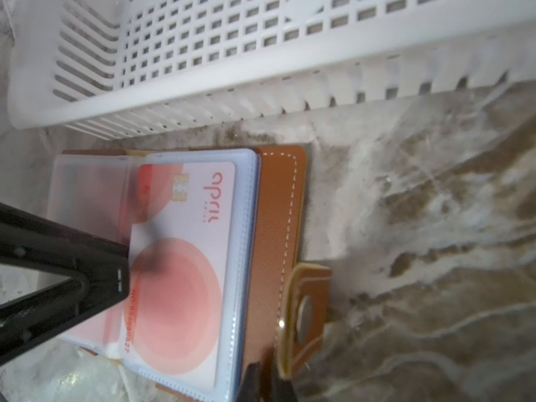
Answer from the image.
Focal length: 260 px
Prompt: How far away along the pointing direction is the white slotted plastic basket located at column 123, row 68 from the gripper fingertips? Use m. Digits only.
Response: 0.115

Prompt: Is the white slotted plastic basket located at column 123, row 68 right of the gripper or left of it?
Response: left

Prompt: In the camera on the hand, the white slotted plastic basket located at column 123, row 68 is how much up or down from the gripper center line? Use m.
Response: up: 0.098

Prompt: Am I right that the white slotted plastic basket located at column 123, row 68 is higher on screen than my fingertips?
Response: yes

